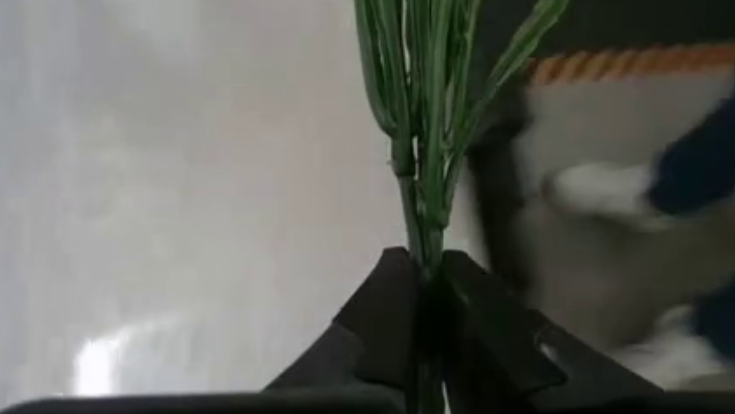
Work out how far the spot at pixel (75, 320) is from the camera's viewpoint. (in m)
The range from the camera to the spot at pixel (75, 320) is 0.266 m.

Work out how far the spot at pixel (498, 341) is from the camera's viewpoint. (in m)
The range from the camera to the spot at pixel (498, 341) is 0.071 m.

Work out how far the spot at pixel (451, 301) is from the camera's viewpoint. (in m)
The range from the camera to the spot at pixel (451, 301) is 0.086 m.

